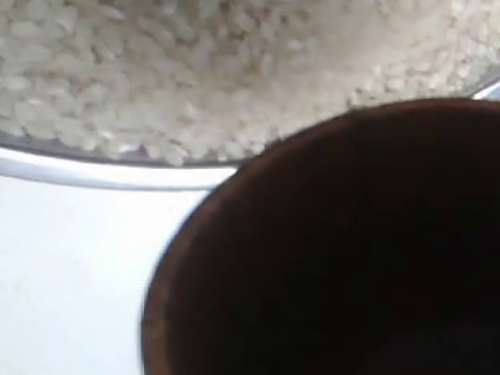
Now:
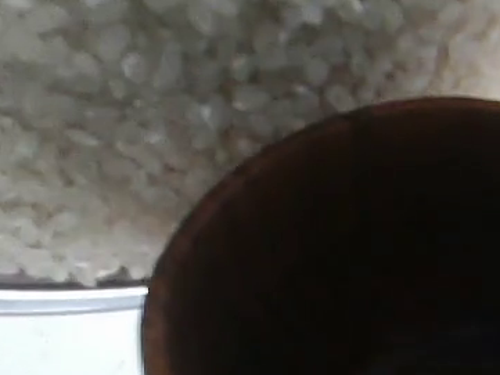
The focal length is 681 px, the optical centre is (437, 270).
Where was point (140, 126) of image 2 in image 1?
[157, 3]
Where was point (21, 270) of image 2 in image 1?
[57, 137]
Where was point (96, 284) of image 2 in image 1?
[118, 158]
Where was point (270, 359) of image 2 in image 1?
moved
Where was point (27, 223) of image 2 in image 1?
[64, 91]
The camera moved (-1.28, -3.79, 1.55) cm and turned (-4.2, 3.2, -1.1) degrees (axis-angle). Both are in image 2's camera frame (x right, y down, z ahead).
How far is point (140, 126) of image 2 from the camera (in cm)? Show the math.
In image 1: (157, 3)
Lens distortion: small
Corrected for the turn = (157, 3) rotated by (4.2, -3.2, 1.1) degrees = (107, -70)
Shift in y = -70 - 126 = -196 px
Pixels from centre = -70 - 270 = -340 px
Depth = (focal length * move down - pixels from centre * move ahead) / shift = (681 * (-3.79) - (-340) * 1.55) / (-196) = (-2580.99 - (-527)) / (-196) = -2053.99 / (-196) = 10.5 cm
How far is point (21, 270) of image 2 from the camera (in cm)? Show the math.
In image 1: (57, 137)
Lens distortion: small
Corrected for the turn = (57, 137) rotated by (4.2, -3.2, 1.1) degrees = (1, 71)
Shift in y = 71 - 270 = -199 px
Pixels from centre = 71 - 270 = -199 px
Depth = (focal length * move down - pixels from centre * move ahead) / shift = (681 * (-3.79) - (-199) * 1.55) / (-199) = (-2580.99 - (-308.45)) / (-199) = -2272.54 / (-199) = 11.4 cm
